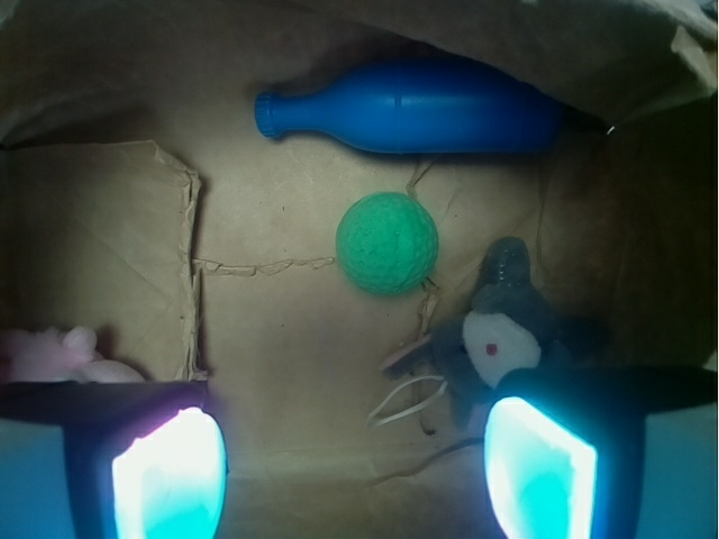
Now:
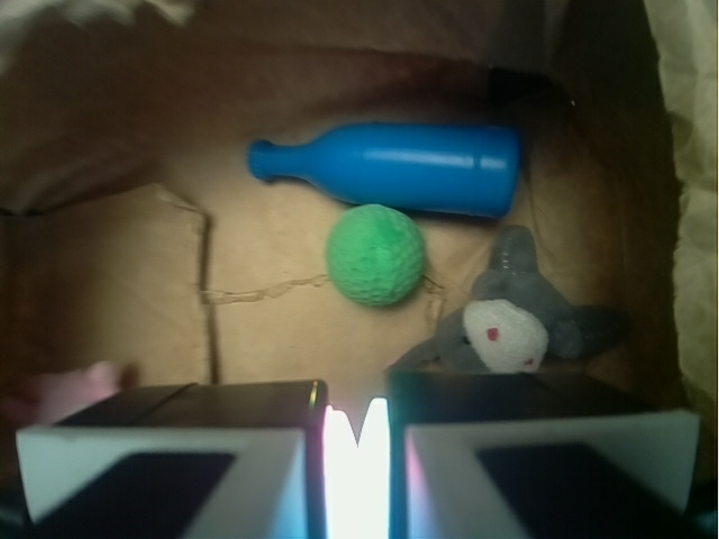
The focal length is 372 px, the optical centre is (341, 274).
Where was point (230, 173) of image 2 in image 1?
[233, 132]
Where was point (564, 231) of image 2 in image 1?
[563, 251]
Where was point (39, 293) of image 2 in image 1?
[4, 238]
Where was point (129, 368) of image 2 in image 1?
[105, 330]
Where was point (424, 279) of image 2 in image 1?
[425, 276]
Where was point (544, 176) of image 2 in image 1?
[557, 193]
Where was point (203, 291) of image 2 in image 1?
[193, 260]
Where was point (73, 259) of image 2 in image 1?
[43, 204]
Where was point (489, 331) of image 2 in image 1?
[488, 346]
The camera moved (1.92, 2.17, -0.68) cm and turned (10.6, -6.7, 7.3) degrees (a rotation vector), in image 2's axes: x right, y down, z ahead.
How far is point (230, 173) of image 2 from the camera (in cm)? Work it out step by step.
Same point in image 1: (233, 132)
Lens distortion: small
Without the rotation = (233, 132) rotated by (-10.6, 6.7, -7.3) degrees = (271, 220)
Parallax in y = 220 - 173 = 47 px
Pixels from centre = 220 - 274 = -54 px
Depth = (focal length * move down - pixels from centre * move ahead) / parallax = (372 * 2.17 - (-54) * (-0.68)) / 47 = (807.24 - 36.72) / 47 = 770.52 / 47 = 16.4 cm
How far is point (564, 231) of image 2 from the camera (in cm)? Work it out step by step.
Same point in image 1: (563, 251)
Lens distortion: small
Without the rotation = (563, 251) rotated by (-10.6, 6.7, -7.3) degrees = (626, 288)
Parallax in x = 626 - 564 = 62 px
Pixels from centre = 626 - 341 = 285 px
Depth = (focal length * move right - pixels from centre * move ahead) / parallax = (372 * 1.92 - 285 * (-0.68)) / 62 = (714.24 - (-193.8)) / 62 = 908.04 / 62 = 14.6 cm
